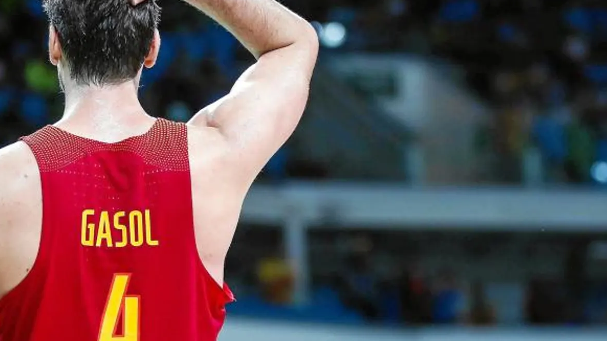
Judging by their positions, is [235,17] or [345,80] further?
[345,80]

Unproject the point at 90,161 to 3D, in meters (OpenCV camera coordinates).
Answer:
(-0.43, -0.02, 6.06)

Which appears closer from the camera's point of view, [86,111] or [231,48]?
[86,111]

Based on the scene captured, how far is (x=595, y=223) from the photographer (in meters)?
50.3

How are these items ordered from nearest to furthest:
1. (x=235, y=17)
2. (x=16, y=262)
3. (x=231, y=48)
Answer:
(x=16, y=262) → (x=235, y=17) → (x=231, y=48)

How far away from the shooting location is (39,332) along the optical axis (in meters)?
5.88

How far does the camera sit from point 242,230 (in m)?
48.5

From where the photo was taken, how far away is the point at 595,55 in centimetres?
5314

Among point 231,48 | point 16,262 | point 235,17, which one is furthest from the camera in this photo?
point 231,48

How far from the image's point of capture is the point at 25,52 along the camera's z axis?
42.3 meters

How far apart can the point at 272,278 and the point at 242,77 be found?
37442mm

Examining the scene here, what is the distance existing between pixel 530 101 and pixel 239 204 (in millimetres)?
43218

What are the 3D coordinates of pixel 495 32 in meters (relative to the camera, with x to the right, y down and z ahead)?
(3.34, -2.41, 52.60)

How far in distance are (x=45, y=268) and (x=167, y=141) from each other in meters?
0.50

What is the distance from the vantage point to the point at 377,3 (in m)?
53.4

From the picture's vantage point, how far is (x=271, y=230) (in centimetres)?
4896

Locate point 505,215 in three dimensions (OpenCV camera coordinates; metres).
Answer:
(3.33, 0.74, 49.72)

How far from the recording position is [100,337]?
19.3 ft

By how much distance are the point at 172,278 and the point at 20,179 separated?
0.36 metres

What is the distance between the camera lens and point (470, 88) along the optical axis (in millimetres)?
49831

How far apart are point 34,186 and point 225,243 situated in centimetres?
52

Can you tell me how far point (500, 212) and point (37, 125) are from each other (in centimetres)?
1234

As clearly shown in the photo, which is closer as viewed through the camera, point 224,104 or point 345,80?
point 224,104
